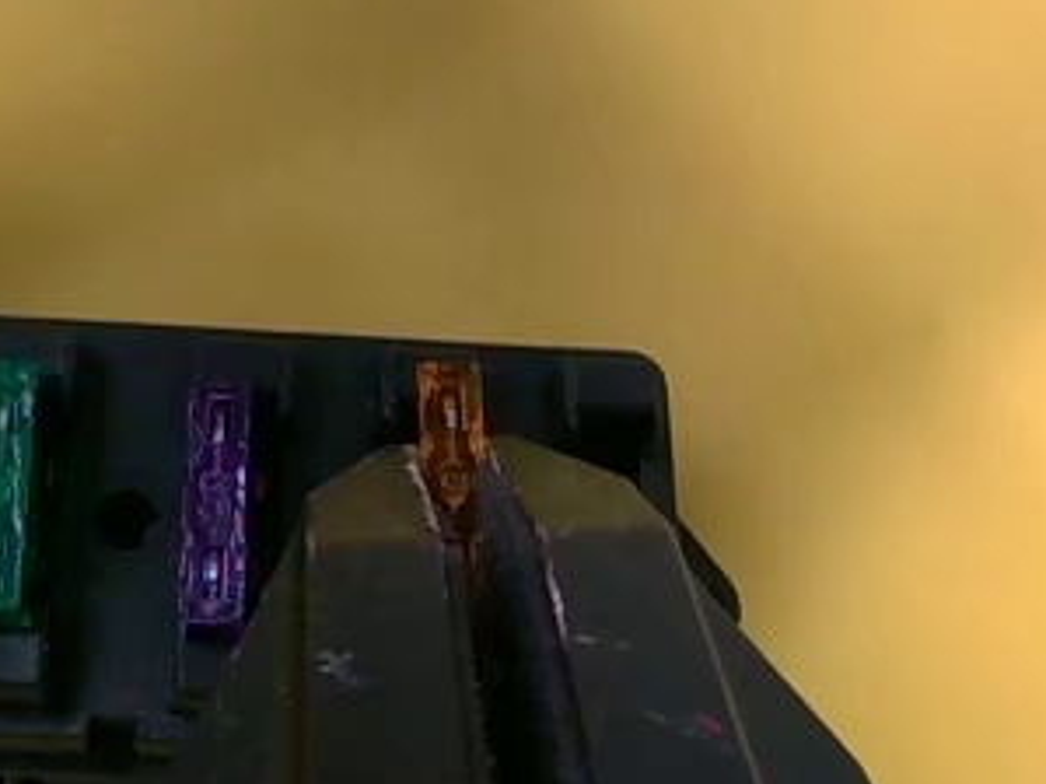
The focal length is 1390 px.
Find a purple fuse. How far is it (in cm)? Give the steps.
Position in the image: (215, 498)
Endpoints: (212, 632), (219, 384)
Apparent size = sqrt((219 - 212)^2 + (632 - 384)^2) = 248 px
True size ≈ 2.1 cm
Distance from the camera = focal length * true size / apparent size = 1390 * 2.1 / 248 = 11.8 cm
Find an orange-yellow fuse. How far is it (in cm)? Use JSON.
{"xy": [449, 390], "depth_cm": 11.4}
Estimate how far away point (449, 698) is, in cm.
6.6
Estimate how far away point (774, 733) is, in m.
0.066
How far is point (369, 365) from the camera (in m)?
0.125
